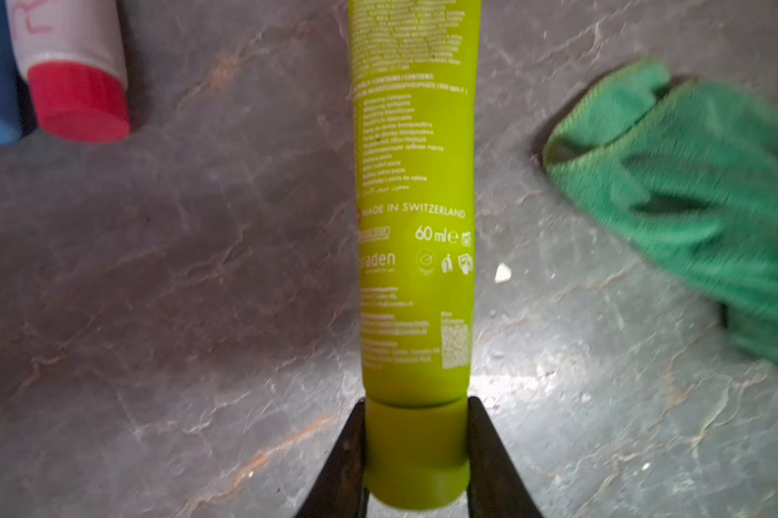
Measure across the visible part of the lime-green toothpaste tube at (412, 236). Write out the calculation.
Real span: about 3.1 cm
Opposite edges: (359, 236), (474, 236)
Span in the image = 474 - 359 = 115 px
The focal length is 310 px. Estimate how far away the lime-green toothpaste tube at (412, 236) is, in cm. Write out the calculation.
Depth = focal length * real span / span in the image = 310 * 3.1 / 115 = 8.4 cm
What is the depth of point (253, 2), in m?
0.154
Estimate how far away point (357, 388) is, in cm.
15.7
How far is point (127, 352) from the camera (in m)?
0.147
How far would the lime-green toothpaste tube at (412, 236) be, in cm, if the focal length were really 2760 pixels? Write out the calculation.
Depth = focal length * real span / span in the image = 2760 * 3.1 / 115 = 74.4 cm
